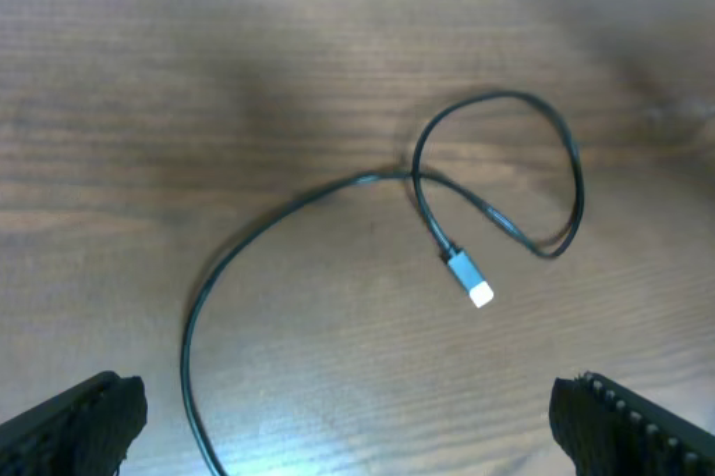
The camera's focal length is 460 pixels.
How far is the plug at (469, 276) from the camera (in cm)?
31.2
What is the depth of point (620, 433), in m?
0.073
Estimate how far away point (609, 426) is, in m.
0.076
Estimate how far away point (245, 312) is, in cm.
26.4
